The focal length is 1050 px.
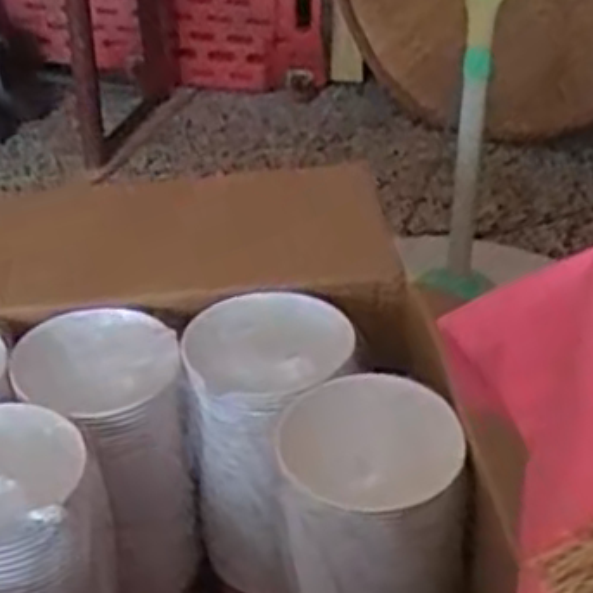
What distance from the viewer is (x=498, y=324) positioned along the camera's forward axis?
62.7 centimetres

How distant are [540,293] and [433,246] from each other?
129.7 cm

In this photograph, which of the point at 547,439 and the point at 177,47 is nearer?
the point at 547,439

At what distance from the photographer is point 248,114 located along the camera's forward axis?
7.966ft

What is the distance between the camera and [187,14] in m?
2.509

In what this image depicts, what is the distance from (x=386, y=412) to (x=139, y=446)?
23.8 cm

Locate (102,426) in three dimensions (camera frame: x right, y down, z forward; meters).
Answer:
(-0.181, 0.121, 0.967)

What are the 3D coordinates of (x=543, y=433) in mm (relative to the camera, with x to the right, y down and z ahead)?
(123, 68, 536)

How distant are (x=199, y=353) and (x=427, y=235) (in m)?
0.952

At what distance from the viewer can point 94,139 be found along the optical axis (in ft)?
7.556

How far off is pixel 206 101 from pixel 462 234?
799 mm

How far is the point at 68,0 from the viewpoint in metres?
2.384

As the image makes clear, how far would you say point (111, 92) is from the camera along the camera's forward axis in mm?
2507

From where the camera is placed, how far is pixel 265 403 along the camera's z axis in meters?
0.984

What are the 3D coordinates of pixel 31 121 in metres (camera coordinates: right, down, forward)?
(-0.621, -0.410, 2.431)

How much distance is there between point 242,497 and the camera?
3.441 feet

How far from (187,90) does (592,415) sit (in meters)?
2.124

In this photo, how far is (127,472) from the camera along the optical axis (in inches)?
40.02

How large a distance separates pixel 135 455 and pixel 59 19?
5.580ft
